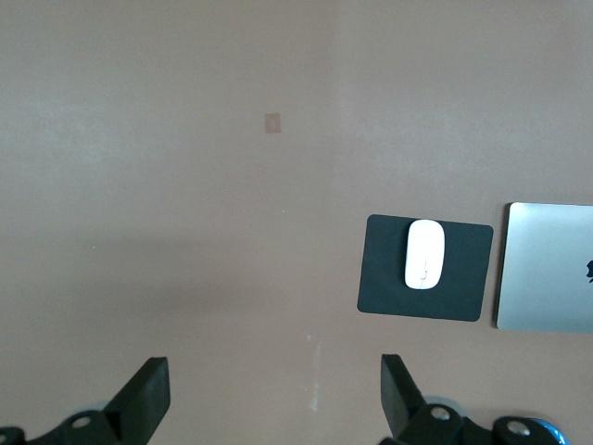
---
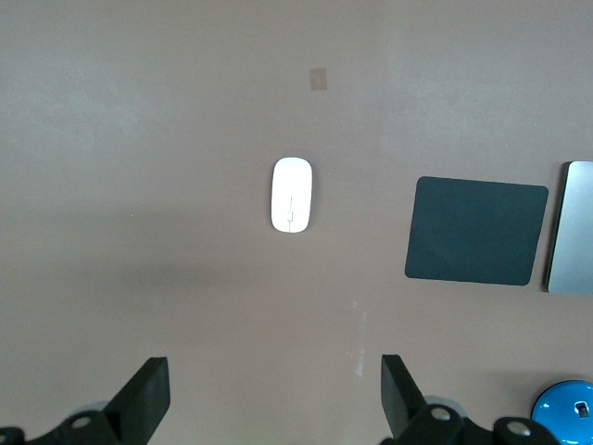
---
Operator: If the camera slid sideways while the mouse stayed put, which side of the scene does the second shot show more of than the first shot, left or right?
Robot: right
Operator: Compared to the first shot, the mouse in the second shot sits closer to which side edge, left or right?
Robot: left
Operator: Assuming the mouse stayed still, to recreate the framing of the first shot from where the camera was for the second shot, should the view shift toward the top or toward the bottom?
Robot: toward the top
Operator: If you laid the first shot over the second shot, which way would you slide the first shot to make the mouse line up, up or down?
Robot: up
